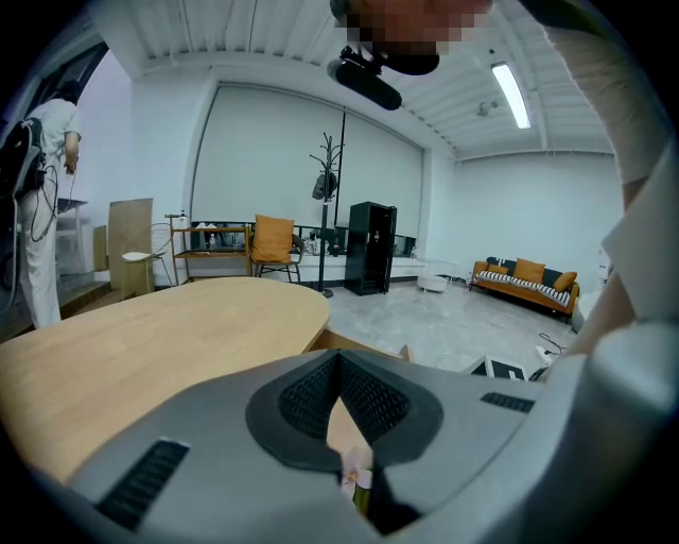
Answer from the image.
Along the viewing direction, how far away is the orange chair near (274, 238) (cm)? 143.2 centimeters.
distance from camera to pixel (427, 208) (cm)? 256.7 centimeters.
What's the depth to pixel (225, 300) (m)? 0.368 meters.
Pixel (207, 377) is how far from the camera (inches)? 5.7 inches.
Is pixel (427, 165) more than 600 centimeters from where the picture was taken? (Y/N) N.
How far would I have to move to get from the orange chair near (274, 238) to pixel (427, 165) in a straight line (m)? 2.960 meters.
